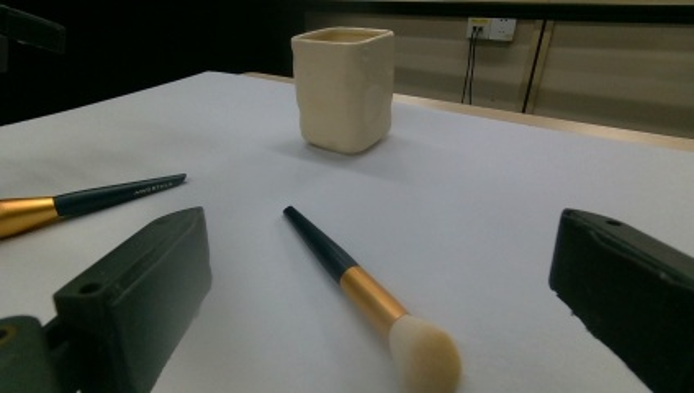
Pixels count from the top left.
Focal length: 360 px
> closer one? the cup / the brush at pixel x=423, y=346
the brush
> How distant is the cup at pixel x=342, y=54 from the brush at pixel x=423, y=346? A rough figure will do.
0.24 m
> Jaw opening for the cup? A rough figure will do.
0.09 m
